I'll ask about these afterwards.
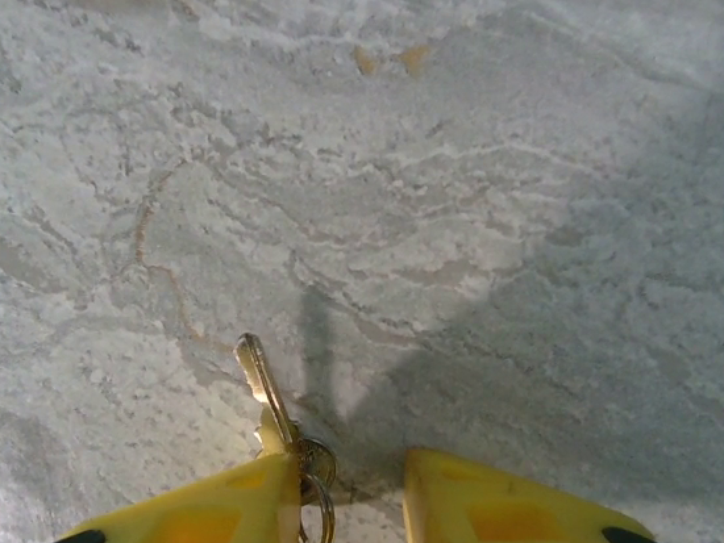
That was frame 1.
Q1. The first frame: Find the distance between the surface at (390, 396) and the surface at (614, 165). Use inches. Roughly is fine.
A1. 2

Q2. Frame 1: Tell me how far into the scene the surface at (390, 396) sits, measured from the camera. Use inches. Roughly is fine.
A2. 4

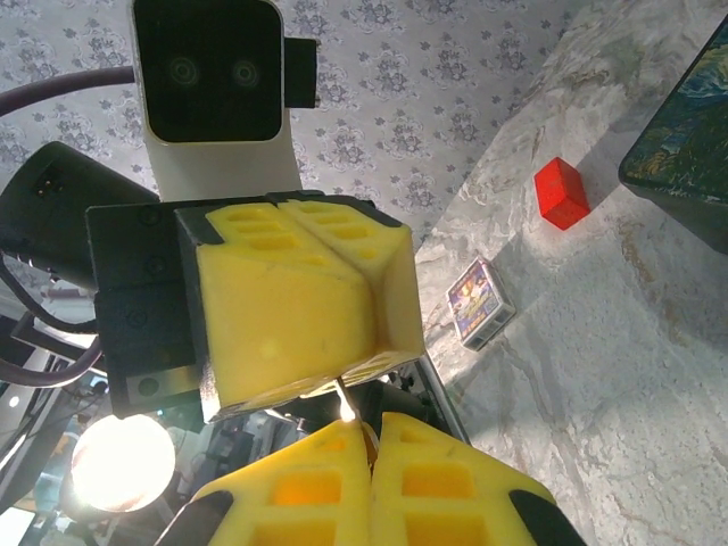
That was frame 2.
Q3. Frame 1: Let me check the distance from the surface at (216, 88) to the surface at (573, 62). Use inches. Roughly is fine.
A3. 2

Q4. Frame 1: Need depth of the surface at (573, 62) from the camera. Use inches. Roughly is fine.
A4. 3

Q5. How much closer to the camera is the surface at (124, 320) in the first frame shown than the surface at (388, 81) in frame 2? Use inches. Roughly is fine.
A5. 21

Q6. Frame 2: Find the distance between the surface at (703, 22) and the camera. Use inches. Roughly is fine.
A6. 14

